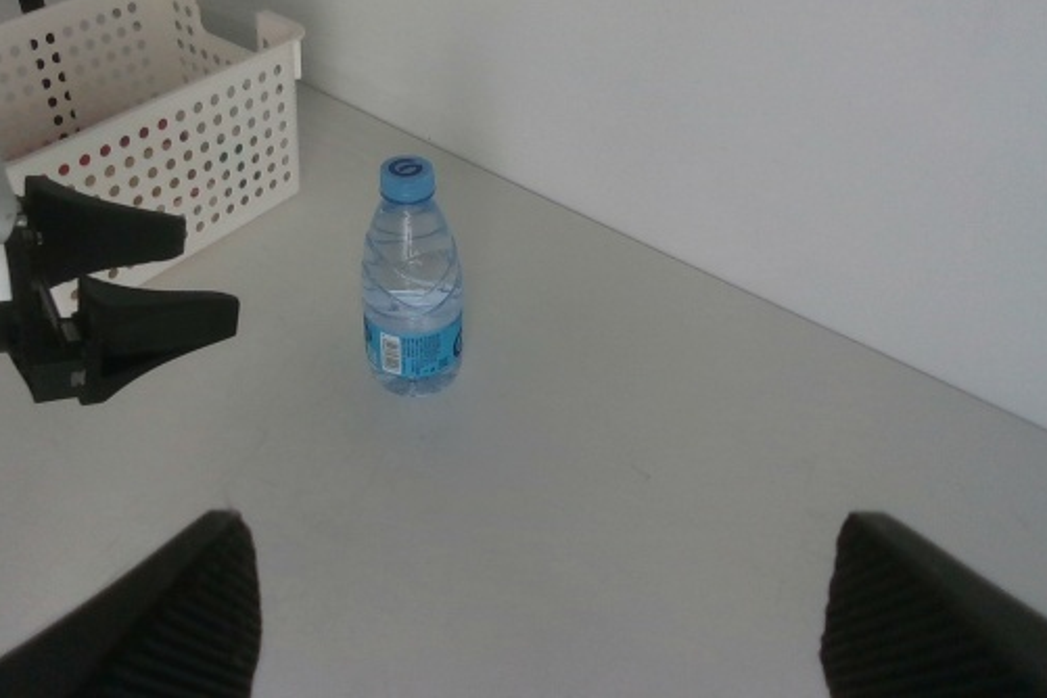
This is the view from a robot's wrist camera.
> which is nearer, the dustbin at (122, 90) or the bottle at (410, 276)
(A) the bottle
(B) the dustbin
A
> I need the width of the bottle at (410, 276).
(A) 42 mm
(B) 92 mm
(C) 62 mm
C
